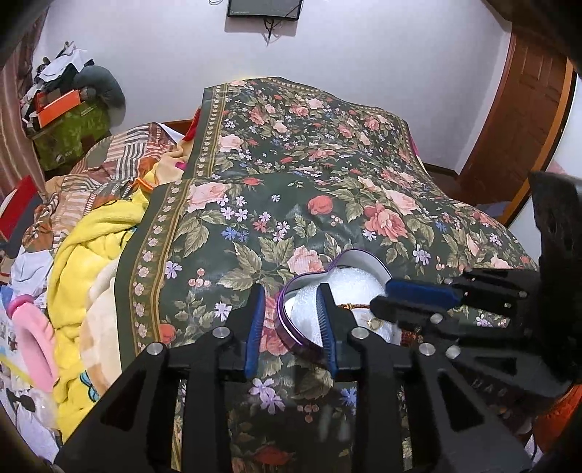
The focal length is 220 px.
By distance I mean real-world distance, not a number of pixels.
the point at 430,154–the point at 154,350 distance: 89.2 inches
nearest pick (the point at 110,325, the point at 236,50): the point at 110,325
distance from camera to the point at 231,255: 7.7 inches
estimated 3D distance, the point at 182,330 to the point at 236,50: 55.7 inches
